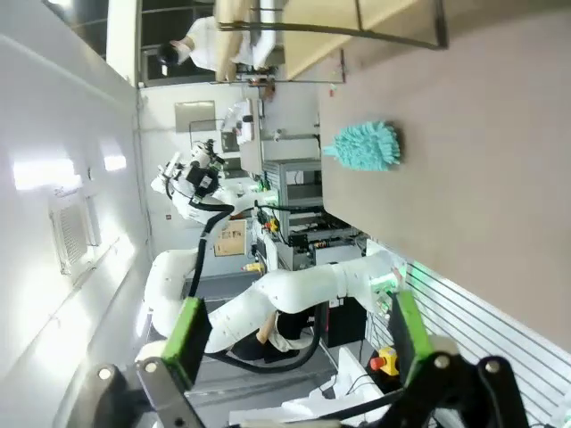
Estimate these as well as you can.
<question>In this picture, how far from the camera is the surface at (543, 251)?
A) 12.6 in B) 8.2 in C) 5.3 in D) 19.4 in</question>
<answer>A)</answer>
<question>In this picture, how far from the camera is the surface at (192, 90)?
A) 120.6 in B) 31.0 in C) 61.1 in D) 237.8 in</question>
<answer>D)</answer>
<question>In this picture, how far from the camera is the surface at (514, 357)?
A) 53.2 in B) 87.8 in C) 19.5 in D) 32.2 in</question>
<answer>C)</answer>
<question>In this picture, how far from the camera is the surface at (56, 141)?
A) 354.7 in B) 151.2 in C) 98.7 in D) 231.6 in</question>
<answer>C)</answer>
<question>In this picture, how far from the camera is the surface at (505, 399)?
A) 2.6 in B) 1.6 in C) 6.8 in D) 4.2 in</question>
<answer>A)</answer>
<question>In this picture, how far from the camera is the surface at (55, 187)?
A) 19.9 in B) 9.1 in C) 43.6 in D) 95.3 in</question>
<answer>D)</answer>
